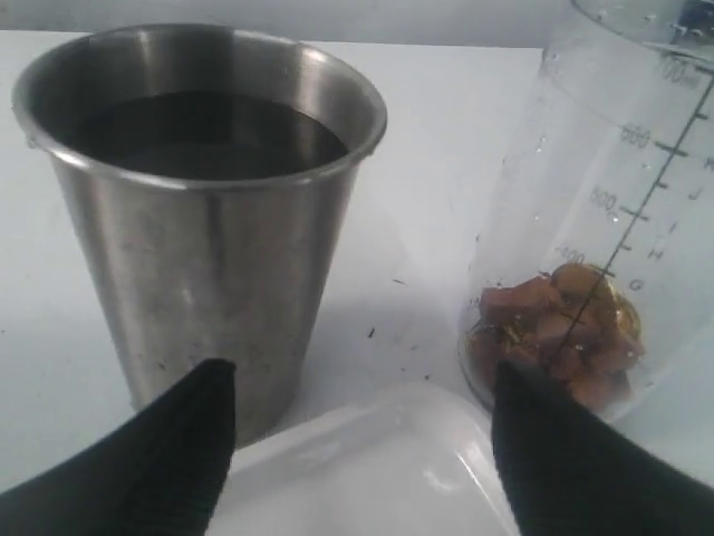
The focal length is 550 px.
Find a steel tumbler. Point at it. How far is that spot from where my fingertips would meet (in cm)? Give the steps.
Where the fingertips would meet: at (363, 390), depth ~ 12.0 cm
Steel tumbler: at (205, 225), depth ~ 11.9 cm
Forward = object depth - fingertip depth = 11.9 - 12.0 = -0.1 cm
Right of the fingertips ~ -3.4 cm
Down from the fingertips ~ -3.6 cm
Total distance = sqrt(forward**2 + right**2 + down**2) = sqrt((-0.1)**2 + (-3.4)**2 + (-3.6)**2) = 5.0 cm
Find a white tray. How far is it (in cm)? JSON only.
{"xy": [368, 474], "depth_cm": 19.4}
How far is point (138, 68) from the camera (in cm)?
16.3
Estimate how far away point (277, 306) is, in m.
0.15
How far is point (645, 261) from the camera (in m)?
0.16
